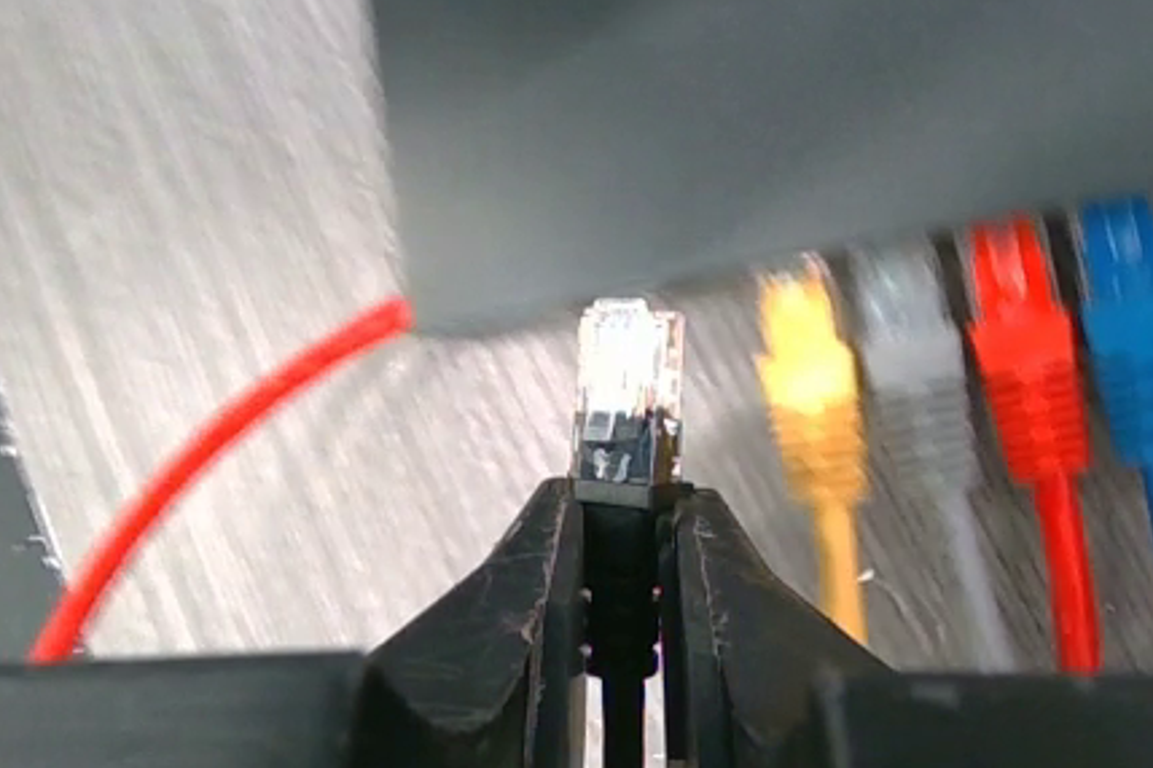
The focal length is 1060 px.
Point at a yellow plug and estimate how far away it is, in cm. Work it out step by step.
Location: (804, 366)
Edge pixels: (786, 464), (865, 445)
Span in the image = √((865 − 786)² + (464 − 445)²) = 81 px
Actual span ≈ 1.1 cm
Distance = focal length × actual span / span in the image = 1060 × 1.1 / 81 = 14.4 cm
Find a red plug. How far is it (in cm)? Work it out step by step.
Location: (1019, 331)
Edge pixels: (1005, 458), (1085, 436)
Span in the image = √((1085 − 1005)² + (458 − 436)²) = 83 px
Actual span ≈ 1.1 cm
Distance = focal length × actual span / span in the image = 1060 × 1.1 / 83 = 14.0 cm
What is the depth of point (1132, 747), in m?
0.033
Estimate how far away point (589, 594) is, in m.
0.126
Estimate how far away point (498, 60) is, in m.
0.159
